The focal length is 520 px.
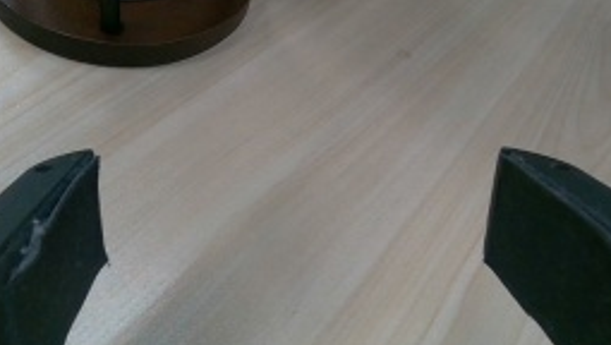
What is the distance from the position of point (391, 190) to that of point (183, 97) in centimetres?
7.8

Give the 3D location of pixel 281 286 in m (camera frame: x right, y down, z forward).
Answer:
(-0.007, 0.032, 0.147)

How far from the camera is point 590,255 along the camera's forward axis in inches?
2.94

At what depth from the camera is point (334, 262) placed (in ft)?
0.516

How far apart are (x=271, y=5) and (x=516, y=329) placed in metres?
0.151

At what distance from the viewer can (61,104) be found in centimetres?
15.8

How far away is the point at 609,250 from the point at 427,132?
0.134 meters

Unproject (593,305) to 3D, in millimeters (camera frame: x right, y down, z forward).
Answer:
(38, 17, 75)

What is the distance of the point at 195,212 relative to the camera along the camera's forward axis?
0.152 metres

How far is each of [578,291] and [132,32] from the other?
149 millimetres

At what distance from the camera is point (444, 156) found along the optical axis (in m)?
0.198

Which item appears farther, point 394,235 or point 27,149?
point 394,235

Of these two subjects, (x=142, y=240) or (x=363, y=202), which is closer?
(x=142, y=240)

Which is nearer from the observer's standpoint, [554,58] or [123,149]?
[123,149]

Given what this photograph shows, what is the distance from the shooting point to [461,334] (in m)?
0.158

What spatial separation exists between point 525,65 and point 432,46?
48mm

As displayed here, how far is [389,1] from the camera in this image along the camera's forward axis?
0.247 m

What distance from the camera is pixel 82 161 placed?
8.5 centimetres

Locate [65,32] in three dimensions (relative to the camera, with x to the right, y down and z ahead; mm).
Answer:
(-80, -47, 162)

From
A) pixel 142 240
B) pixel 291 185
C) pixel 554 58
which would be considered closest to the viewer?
pixel 142 240

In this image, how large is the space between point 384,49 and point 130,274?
0.144 m

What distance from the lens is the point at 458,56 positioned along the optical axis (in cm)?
23.8

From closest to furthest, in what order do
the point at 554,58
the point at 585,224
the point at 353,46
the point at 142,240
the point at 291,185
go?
the point at 585,224 → the point at 142,240 → the point at 291,185 → the point at 353,46 → the point at 554,58
